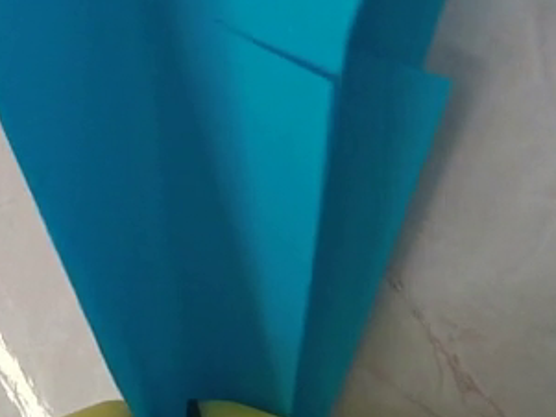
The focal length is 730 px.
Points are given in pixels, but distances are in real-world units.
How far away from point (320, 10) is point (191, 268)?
3.9cm

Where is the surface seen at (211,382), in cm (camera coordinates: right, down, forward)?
(-0.9, 2.4, 10.1)

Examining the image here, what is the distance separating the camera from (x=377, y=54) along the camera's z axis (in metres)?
0.09

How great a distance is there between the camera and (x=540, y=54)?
0.268ft

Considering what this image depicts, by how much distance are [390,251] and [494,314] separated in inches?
0.51

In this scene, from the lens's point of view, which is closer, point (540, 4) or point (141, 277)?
point (540, 4)

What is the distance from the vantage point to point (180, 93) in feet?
0.33

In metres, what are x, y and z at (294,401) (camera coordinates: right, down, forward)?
(0.002, 0.025, 0.097)

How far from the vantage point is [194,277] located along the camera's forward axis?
101 mm

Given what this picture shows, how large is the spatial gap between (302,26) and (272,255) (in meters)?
0.03

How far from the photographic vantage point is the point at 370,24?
0.286ft

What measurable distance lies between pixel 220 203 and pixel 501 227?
1.38 inches

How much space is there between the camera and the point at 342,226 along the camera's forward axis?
0.09 meters

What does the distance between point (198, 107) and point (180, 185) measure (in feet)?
0.04

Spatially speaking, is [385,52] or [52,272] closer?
[385,52]

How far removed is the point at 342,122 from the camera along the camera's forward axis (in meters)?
0.09

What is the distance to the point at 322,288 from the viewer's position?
0.09 m

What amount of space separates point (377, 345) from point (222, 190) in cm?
2.8

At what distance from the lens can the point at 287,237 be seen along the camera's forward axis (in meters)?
0.10

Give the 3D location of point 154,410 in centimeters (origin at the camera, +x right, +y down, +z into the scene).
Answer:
(-1.6, 2.7, 9.6)
